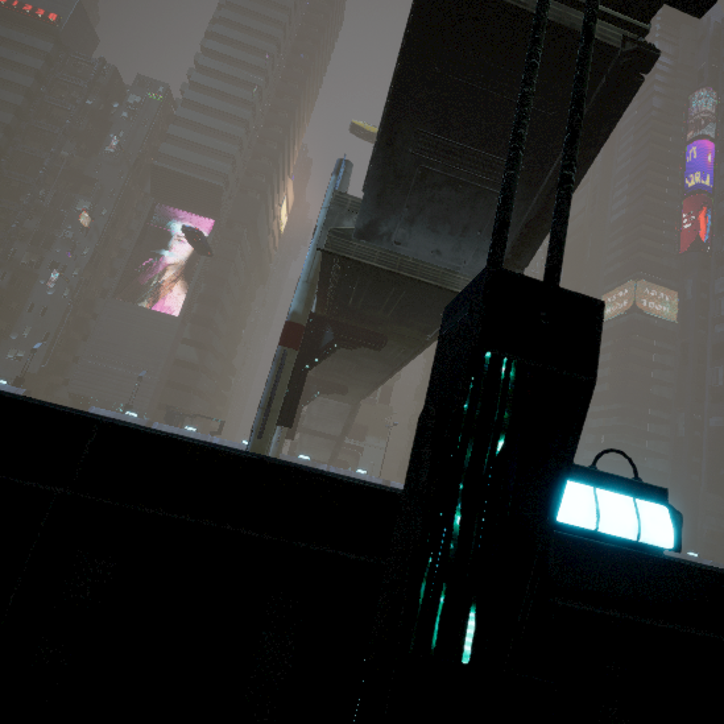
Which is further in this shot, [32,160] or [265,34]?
[265,34]

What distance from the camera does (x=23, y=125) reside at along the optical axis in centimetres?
5618

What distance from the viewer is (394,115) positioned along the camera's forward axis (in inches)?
386

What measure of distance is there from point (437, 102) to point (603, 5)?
11.8 ft

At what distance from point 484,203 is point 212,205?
2153 inches

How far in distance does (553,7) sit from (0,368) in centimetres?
6431

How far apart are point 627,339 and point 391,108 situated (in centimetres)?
7465

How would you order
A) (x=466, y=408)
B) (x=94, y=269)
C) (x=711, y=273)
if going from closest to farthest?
(x=466, y=408), (x=94, y=269), (x=711, y=273)

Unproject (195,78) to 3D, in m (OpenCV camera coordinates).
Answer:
(-22.78, -38.97, 59.05)

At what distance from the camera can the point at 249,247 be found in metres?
68.6

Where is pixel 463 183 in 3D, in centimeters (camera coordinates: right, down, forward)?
(257, -451, 1063)

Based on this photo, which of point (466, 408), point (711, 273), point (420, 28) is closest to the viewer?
point (466, 408)

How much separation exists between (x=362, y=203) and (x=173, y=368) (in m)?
51.4

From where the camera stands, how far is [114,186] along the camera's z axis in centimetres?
5867

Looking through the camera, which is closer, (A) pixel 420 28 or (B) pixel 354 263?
(A) pixel 420 28

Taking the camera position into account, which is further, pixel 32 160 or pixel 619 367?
pixel 619 367

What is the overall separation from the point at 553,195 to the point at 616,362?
71.8 metres

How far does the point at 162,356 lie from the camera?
53359 millimetres

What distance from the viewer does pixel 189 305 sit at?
56.4 meters

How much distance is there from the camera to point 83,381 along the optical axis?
51.4 metres

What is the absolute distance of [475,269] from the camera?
12.2m

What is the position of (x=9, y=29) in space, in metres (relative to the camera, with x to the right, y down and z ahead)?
(-46.77, -44.22, 58.04)

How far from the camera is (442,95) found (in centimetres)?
940
